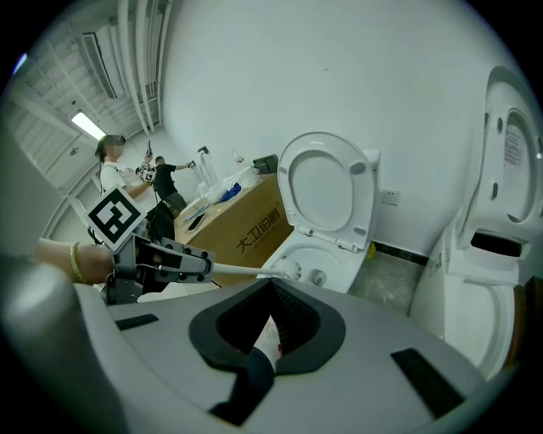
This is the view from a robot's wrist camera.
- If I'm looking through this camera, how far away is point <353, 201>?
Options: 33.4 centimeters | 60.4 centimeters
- 33.4 centimeters
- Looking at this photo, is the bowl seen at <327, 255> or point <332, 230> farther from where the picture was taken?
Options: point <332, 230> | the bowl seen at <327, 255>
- the bowl seen at <327, 255>
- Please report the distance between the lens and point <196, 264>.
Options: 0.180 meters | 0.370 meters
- 0.180 meters
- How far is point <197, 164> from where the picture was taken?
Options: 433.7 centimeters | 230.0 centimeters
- 230.0 centimeters
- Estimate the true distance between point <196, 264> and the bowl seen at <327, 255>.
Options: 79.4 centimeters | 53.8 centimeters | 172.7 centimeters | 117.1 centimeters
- 53.8 centimeters
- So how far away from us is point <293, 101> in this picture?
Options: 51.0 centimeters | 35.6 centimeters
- 51.0 centimeters
